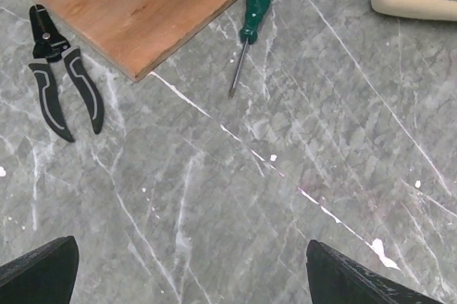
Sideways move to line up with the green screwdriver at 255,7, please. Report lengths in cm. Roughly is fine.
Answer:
Roughly 6 centimeters to the right for the green screwdriver at 255,7.
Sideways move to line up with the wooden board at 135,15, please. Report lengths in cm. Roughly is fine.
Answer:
Roughly 8 centimeters to the left for the wooden board at 135,15.
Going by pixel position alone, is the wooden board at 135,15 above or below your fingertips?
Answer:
In the photo, the wooden board at 135,15 is above the fingertips.
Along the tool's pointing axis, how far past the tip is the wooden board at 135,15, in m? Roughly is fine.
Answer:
Roughly 0.35 meters.
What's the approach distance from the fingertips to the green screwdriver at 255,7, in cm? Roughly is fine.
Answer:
The green screwdriver at 255,7: 36 centimeters.
